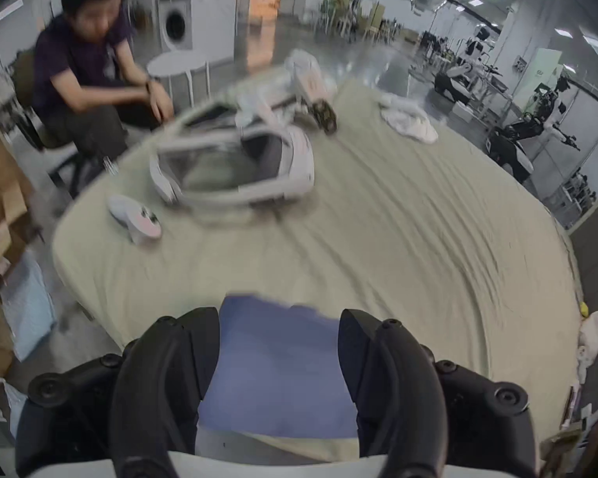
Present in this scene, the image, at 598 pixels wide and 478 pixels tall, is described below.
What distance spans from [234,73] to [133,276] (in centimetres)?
239.3

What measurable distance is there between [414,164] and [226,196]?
53.2 centimetres

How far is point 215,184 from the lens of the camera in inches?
16.08

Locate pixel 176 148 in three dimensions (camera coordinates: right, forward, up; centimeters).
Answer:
(-23.5, 36.0, 17.2)

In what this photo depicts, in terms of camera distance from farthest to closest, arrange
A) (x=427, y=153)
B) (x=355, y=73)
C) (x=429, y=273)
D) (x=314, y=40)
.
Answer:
(x=314, y=40)
(x=355, y=73)
(x=427, y=153)
(x=429, y=273)

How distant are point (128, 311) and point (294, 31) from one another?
608.0 centimetres

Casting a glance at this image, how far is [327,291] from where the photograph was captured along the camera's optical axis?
0.345 m

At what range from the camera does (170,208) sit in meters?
0.364

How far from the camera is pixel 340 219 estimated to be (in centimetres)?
42.1

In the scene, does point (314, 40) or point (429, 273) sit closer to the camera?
point (429, 273)

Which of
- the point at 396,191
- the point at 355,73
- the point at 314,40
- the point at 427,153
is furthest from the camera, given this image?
the point at 314,40

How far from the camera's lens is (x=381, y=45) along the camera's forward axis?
425.4cm

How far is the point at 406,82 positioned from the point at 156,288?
13.635ft

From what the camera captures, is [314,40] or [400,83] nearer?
[400,83]

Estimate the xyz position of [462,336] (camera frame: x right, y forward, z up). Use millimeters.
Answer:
(314, 330, -194)

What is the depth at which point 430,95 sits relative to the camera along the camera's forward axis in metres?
2.656

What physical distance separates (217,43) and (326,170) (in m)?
2.115

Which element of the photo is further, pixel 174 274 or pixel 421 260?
pixel 421 260

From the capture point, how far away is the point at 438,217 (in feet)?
1.555

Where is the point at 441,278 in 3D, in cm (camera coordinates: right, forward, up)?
(28.7, 38.8, -8.6)

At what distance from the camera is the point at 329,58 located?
2734 millimetres

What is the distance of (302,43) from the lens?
3.114 meters

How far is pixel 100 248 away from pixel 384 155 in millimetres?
705
